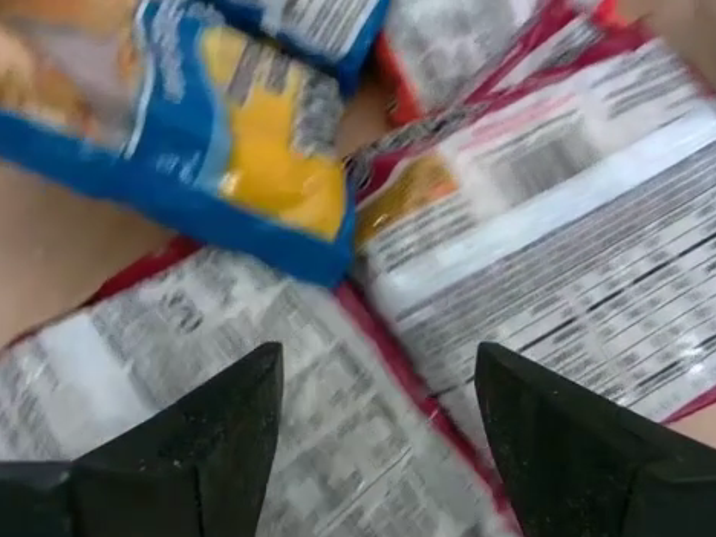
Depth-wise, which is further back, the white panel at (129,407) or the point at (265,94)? That would be the point at (265,94).
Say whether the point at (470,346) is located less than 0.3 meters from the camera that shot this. yes
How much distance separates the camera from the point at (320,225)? I'd say 0.13 meters.
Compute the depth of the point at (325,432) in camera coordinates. It's 0.12 meters away.
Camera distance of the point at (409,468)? 0.12 meters from the camera.
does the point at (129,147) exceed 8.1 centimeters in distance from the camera yes
